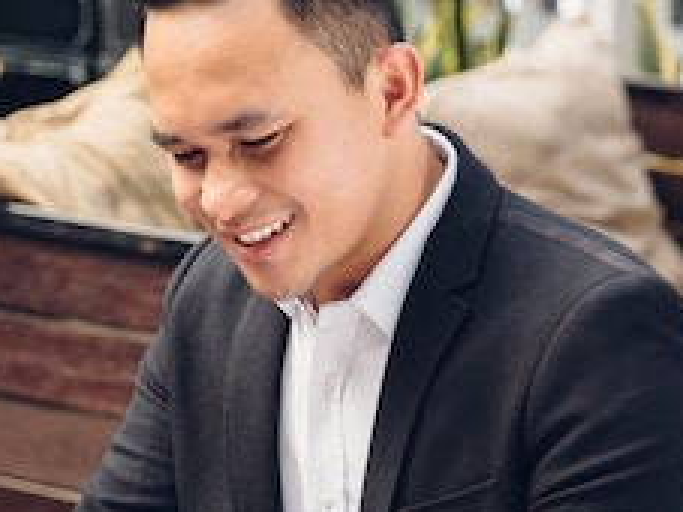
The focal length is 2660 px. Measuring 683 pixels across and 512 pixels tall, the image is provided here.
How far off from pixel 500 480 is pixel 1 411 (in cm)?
248

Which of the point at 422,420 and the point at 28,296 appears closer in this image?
the point at 422,420

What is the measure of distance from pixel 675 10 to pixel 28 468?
2.68 metres

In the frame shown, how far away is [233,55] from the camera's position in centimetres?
193

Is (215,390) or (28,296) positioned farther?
(28,296)

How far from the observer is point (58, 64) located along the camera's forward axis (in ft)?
19.8

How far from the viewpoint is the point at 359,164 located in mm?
2000

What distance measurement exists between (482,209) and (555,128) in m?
2.80

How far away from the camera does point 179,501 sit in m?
2.24

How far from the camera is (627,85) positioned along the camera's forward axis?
525 cm

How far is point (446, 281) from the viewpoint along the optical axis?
2.06 metres

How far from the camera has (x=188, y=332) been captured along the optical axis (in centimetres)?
224

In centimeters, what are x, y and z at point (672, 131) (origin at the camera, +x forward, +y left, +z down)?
(517, -64, -24)

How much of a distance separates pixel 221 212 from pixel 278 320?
0.25 metres

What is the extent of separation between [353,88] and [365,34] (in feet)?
0.14

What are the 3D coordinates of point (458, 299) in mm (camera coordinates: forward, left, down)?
(2051, -90, 34)

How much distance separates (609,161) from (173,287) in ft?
9.05

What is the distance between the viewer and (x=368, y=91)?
203 centimetres

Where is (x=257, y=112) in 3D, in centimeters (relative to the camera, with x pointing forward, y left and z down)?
(193, 6, -10)

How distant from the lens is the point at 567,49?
5.07 m
